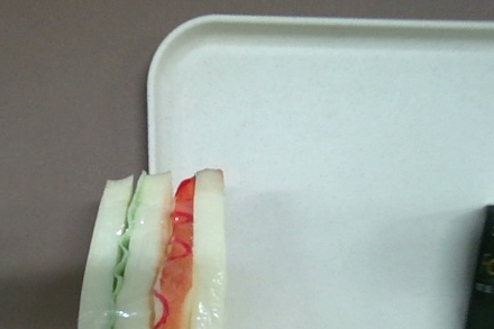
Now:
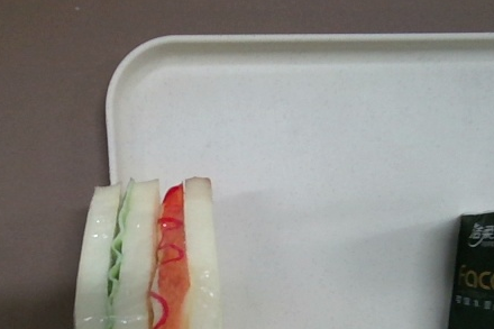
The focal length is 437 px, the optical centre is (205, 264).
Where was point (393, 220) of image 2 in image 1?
[419, 207]
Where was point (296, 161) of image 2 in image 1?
[329, 144]
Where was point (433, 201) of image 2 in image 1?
[460, 190]
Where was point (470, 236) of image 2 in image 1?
out of view
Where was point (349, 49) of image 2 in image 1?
[387, 36]
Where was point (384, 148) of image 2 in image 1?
[415, 136]
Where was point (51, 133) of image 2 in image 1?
[93, 105]
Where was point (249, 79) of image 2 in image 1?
[287, 61]
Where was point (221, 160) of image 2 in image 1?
[256, 139]
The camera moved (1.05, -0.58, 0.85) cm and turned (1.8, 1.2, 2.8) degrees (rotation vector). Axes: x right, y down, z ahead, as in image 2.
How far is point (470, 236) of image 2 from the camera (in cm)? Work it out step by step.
In image 1: out of view, so can't triangulate
Estimated depth ≈ 22.4 cm
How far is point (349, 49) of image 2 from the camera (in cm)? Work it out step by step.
In image 1: (387, 36)
Lens distortion: small
Corrected for the turn = (387, 36) rotated by (-1.8, -1.2, -2.8) degrees = (363, 47)
Parallax in x = 363 - 349 = 14 px
Pixels from centre = 363 - 205 = 158 px
Depth = (focal length * move right - pixels from centre * move ahead) / parallax = (437 * 1.05 - 158 * 0.85) / 14 = (458.85 - 134.3) / 14 = 324.55 / 14 = 23.2 cm
